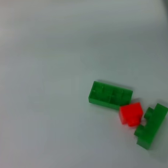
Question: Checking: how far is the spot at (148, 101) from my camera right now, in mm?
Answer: ~220 millimetres

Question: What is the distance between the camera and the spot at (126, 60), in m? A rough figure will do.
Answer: ~0.24 metres

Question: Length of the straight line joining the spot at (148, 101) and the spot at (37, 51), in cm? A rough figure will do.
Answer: ~10 centimetres

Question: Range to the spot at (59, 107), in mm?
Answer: ~223 millimetres

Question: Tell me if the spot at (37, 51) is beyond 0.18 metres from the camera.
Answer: yes

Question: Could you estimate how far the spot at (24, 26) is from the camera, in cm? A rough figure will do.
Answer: ~26 centimetres

